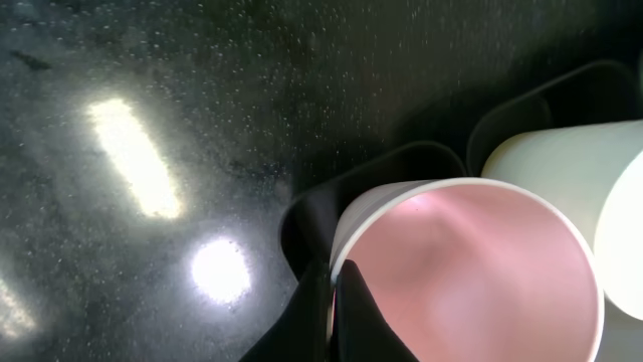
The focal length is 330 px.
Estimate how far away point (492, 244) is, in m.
0.120
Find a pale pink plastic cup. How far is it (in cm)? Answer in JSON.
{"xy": [469, 254], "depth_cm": 13.2}
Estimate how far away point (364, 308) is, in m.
0.073
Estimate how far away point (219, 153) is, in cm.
16.7
